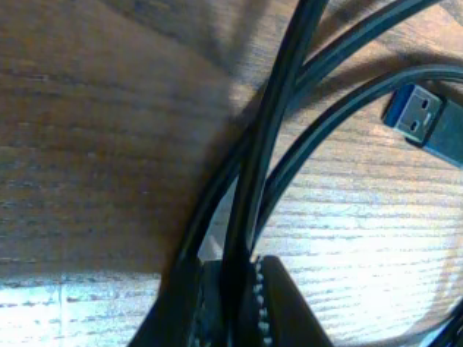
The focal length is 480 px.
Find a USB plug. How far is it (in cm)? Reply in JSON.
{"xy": [438, 126], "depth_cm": 11.9}
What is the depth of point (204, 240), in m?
0.10
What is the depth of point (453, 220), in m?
0.16
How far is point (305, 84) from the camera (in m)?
0.10
